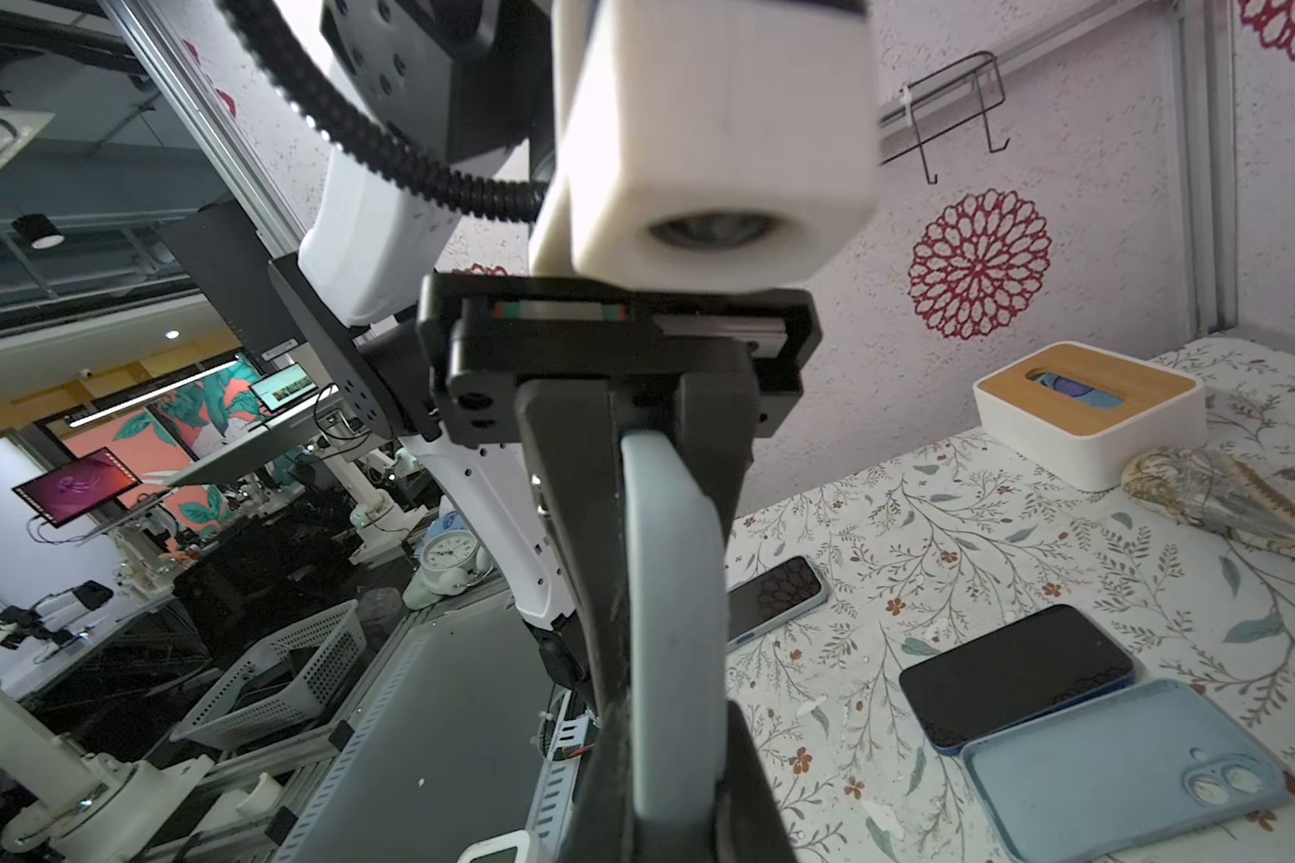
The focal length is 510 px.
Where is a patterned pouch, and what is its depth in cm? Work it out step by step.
Pixel: (1283, 512)
Edge pixels: (1259, 549), (1281, 467)
Span in the image = sqrt((1281 - 1259)**2 + (549 - 467)**2) = 85 px
True span ~ 6.0 cm
Distance from the camera = focal length * true span / span in the image = 510 * 6.0 / 85 = 36.0 cm
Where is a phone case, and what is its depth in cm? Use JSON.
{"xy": [1135, 767], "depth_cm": 31.4}
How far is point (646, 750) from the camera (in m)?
0.063
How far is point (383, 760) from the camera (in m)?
0.646
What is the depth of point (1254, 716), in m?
0.310
